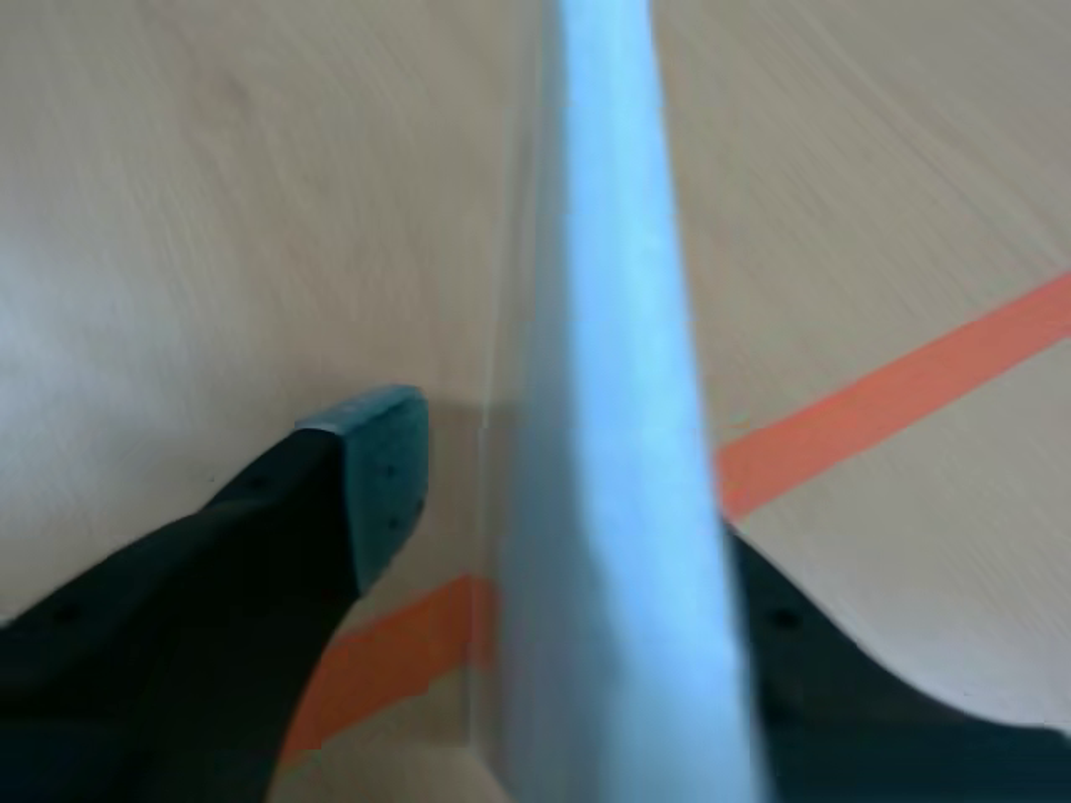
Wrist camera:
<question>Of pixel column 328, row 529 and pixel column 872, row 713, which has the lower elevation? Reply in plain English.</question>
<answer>Pixel column 328, row 529 is lower.</answer>
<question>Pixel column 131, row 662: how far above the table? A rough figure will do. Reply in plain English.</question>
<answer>It's 11 centimeters up.</answer>
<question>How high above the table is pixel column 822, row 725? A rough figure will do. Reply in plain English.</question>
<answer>Its height is 12 centimeters.</answer>
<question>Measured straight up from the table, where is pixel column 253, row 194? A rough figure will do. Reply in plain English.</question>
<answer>It's 0 centimeters up.</answer>
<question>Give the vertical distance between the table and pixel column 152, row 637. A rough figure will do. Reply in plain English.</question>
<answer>Its height is 11 centimeters.</answer>
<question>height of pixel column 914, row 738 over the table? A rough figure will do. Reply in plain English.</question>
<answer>It's 13 centimeters up.</answer>
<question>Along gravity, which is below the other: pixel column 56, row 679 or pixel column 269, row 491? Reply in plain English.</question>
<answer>It's pixel column 269, row 491.</answer>
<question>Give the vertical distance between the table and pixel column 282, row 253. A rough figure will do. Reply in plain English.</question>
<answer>Its height is 0 centimeters.</answer>
